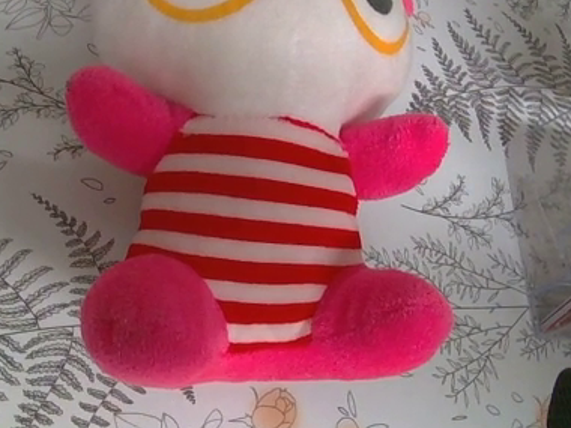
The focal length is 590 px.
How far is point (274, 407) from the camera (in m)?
0.226
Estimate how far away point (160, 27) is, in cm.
19.0
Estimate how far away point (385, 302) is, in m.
0.171
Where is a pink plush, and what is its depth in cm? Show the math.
Location: (254, 168)
Endpoints: (75, 130), (429, 115)
Apparent size = √((429 - 75)² + (130 - 115)²) = 354 px
Real size ≈ 11.8 cm
Distance = focal length · real size / apparent size = 590 · 11.8 / 354 = 19.7 cm
